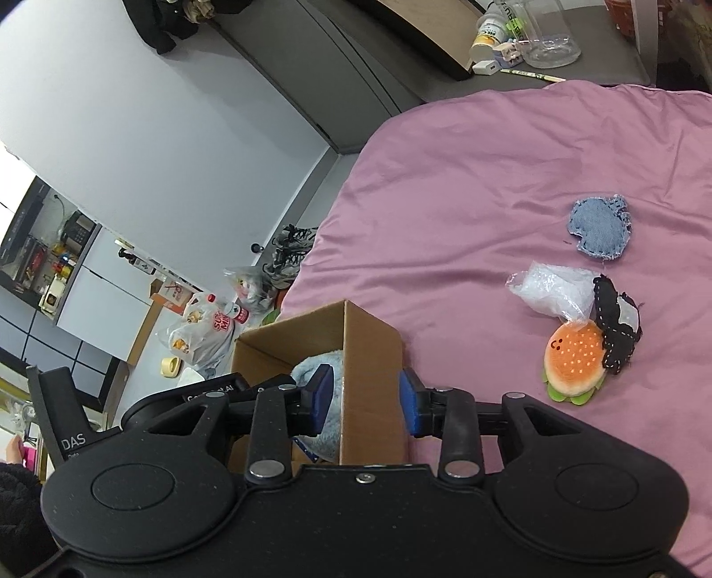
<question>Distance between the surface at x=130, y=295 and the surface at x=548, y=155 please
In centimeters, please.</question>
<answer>253 centimeters or so.</answer>
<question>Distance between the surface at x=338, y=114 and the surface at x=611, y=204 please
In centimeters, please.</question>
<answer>136 centimeters or so.</answer>
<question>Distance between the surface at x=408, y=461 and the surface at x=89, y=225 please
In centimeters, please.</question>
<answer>267 centimeters or so.</answer>
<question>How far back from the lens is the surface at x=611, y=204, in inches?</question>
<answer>9 inches from the camera.</answer>
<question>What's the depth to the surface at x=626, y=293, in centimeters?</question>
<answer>Estimated at 20 centimeters.</answer>
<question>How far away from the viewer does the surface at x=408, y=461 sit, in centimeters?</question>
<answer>Approximately 25 centimeters.</answer>
